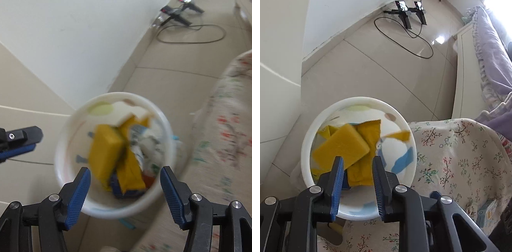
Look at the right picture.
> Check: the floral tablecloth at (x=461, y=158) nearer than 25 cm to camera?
no
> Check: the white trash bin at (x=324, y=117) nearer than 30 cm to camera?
yes
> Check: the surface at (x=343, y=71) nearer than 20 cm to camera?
no
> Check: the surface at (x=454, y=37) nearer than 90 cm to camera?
no
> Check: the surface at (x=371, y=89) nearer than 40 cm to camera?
no
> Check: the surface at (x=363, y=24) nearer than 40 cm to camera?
no
